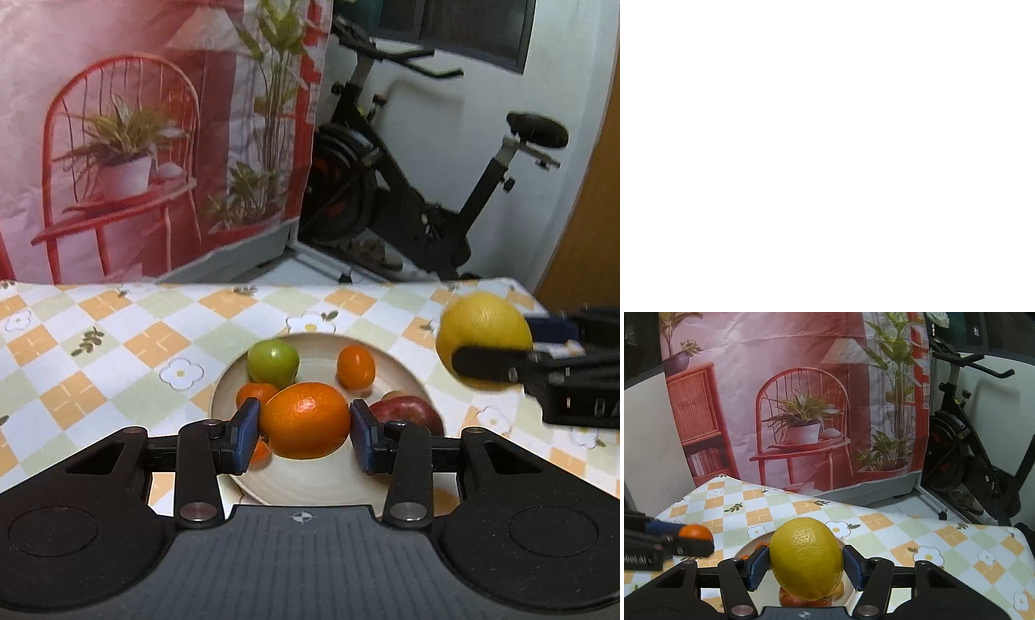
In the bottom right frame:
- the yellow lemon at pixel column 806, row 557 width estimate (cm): 5
